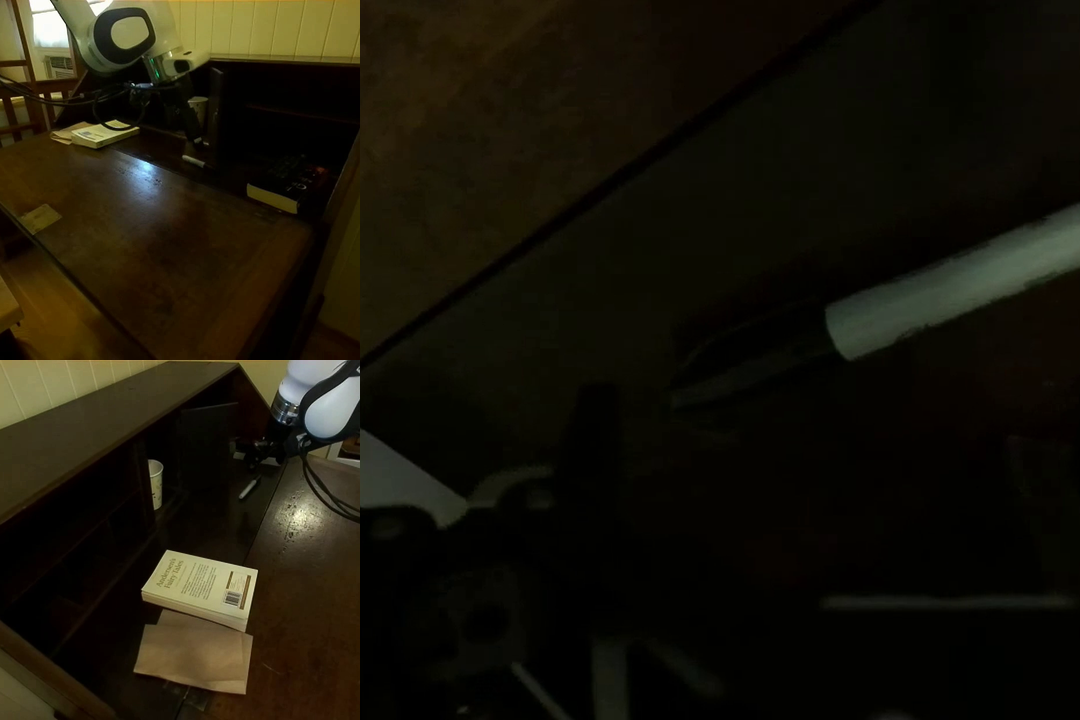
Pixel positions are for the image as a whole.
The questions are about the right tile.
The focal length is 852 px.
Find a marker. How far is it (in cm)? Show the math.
Pixel: (957, 288)
Endpoints: (921, 269), (941, 324)
Apparent size = √((941 − 921)² + (324 − 269)²) = 59 px
Actual size ≈ 1.5 cm
Depth = focal length × actual size ÷ apparent size = 852 × 1.5 ÷ 59 = 21.7 cm
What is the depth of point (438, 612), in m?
0.10
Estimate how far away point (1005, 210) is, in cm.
21.2
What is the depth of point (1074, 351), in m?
0.24
